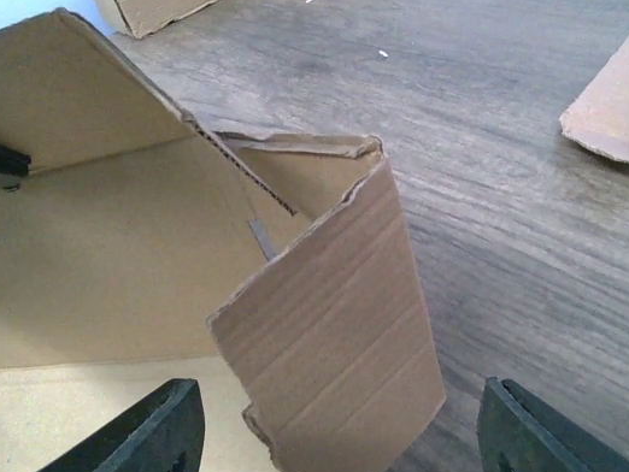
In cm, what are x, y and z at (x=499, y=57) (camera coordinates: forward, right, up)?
(37.4, 15.0, 14.5)

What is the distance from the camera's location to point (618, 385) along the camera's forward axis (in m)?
0.183

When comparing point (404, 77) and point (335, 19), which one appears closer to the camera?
point (404, 77)

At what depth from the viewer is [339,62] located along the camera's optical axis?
0.427 m

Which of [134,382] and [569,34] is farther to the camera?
[569,34]

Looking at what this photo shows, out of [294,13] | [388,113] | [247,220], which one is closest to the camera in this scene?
[247,220]

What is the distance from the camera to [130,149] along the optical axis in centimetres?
13.0

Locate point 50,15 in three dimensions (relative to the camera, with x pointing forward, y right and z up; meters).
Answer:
(0.083, -0.046, 0.038)

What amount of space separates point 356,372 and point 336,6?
0.497 meters

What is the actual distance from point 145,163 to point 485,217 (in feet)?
0.630

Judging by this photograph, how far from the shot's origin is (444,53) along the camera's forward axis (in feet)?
1.300

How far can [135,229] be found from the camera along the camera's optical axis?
155 millimetres

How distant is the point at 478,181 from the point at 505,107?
0.080 metres

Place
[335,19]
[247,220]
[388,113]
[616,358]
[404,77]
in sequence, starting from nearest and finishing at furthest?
[247,220], [616,358], [388,113], [404,77], [335,19]

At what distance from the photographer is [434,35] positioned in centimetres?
42.2

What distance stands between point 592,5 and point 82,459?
1.612 ft

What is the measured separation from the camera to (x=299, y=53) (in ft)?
1.496

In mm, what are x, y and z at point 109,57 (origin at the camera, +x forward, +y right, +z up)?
(93, -40, 35)

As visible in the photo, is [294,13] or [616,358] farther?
[294,13]

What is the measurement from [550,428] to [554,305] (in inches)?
6.33

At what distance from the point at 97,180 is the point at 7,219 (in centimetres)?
4.1

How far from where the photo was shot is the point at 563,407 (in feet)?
0.599

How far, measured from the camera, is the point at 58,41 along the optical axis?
8.9cm
